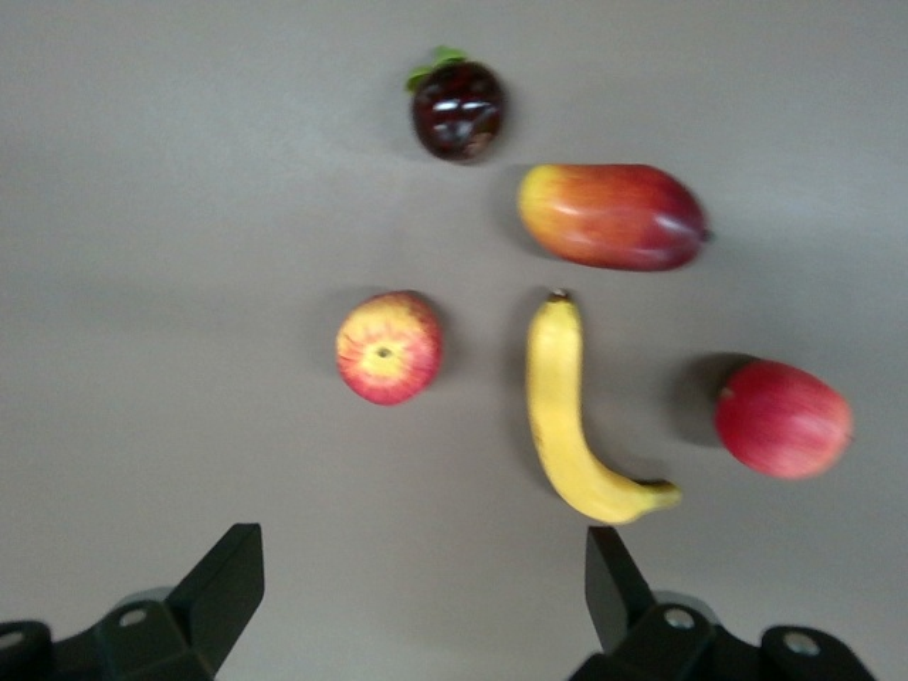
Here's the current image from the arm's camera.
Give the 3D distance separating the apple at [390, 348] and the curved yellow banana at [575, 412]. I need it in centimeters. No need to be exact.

I get 14 cm.

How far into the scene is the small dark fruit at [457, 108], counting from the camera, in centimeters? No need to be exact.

33 cm.

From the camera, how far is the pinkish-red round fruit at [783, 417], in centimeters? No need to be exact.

35 cm from the camera.

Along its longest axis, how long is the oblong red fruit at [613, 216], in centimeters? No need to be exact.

It's about 12 cm long.

